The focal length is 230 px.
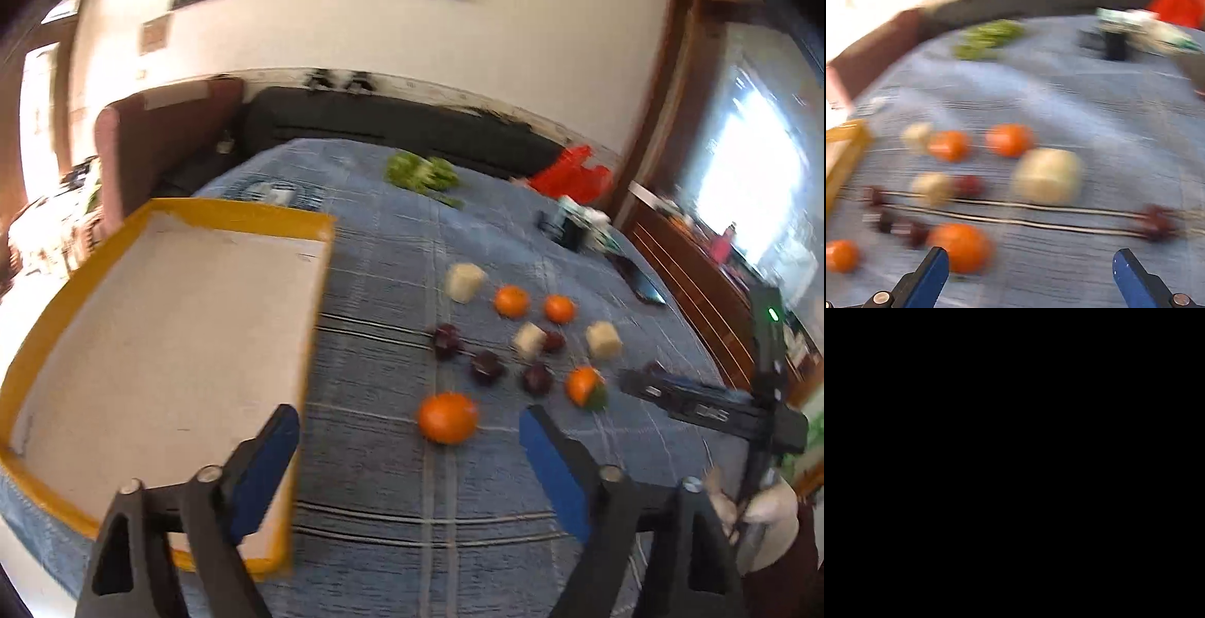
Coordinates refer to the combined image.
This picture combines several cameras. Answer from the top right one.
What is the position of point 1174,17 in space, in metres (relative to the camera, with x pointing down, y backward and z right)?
(-0.676, -0.758, 0.709)

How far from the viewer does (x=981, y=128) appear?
27.0 centimetres

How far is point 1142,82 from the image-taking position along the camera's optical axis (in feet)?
0.864

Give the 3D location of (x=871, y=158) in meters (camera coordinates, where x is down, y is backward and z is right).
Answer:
(-0.001, -0.302, -0.216)

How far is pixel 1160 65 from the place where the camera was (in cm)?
28.9

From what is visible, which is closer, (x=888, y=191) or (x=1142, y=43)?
(x=888, y=191)

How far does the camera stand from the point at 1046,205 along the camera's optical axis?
17.8cm

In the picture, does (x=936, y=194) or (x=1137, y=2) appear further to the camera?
(x=1137, y=2)

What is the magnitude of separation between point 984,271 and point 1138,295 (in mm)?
112

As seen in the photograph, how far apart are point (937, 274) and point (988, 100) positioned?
0.255m

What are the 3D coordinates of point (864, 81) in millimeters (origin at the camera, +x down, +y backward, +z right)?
(-507, -1239, -985)

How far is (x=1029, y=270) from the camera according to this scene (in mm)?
143

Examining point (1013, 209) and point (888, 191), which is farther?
point (888, 191)

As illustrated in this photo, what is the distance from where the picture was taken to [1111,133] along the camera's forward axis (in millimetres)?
196

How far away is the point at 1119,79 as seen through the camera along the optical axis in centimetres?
27.7

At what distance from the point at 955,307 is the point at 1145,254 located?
5.42 inches

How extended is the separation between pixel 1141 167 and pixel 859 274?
27.7 cm

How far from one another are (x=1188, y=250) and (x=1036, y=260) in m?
0.109

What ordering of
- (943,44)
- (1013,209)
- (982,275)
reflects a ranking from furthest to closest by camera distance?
(943,44) > (1013,209) > (982,275)

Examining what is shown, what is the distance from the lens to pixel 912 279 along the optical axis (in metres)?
0.076

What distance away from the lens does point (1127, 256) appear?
8.9 centimetres

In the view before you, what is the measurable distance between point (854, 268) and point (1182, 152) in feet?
1.112

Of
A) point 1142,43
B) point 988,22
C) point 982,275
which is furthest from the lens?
point 988,22
